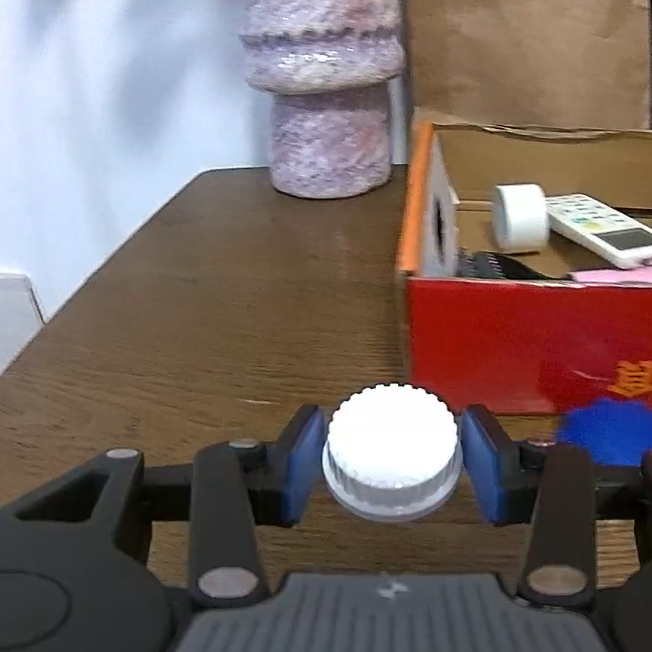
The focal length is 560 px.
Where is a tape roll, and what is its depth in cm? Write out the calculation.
Position in the image: (517, 207)
Opposite edges: (518, 184), (522, 252)
Span in the image = sqrt((522 - 518)^2 + (252 - 184)^2) = 68 px
True span ≈ 4.4 cm
Distance from the camera = focal length * true span / span in the image = 560 * 4.4 / 68 = 36.2 cm
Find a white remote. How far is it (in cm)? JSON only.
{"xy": [584, 221], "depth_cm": 34.3}
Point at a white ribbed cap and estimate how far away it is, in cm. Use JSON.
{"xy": [391, 452], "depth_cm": 13.7}
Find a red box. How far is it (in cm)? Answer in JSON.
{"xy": [512, 347], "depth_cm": 21.9}
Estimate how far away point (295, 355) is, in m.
0.289
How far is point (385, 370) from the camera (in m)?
0.276
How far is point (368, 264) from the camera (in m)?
0.366
